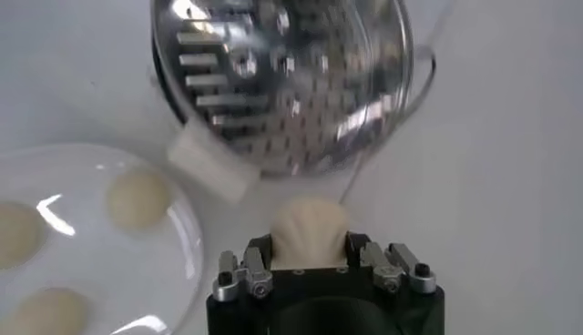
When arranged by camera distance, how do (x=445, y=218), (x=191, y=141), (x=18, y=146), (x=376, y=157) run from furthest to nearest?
(x=445, y=218)
(x=376, y=157)
(x=18, y=146)
(x=191, y=141)

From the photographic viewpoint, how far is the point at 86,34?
0.406 m

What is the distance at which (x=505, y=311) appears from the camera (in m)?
0.798

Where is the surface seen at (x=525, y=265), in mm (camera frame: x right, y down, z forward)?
(663, 265, 852)

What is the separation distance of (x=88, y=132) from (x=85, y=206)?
10.1cm

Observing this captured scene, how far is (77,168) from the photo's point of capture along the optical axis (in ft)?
1.305

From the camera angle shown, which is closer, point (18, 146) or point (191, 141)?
point (191, 141)

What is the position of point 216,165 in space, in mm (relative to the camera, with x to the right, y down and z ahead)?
(-78, -8, 300)

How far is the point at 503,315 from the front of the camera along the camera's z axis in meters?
0.795

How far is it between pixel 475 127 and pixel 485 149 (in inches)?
2.84

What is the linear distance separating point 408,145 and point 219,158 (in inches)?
19.43

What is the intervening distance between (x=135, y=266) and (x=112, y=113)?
8.71 inches

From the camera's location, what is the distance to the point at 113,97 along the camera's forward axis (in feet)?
1.380

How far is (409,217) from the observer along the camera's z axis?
0.669 meters

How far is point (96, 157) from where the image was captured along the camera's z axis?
1.328 ft

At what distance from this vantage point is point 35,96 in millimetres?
383

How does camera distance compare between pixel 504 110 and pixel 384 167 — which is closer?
pixel 384 167
